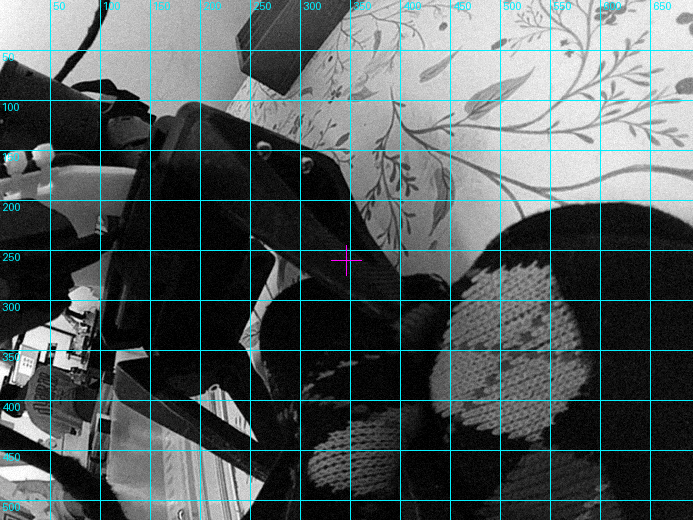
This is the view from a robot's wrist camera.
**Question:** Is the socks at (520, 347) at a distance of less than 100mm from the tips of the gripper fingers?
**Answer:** Yes

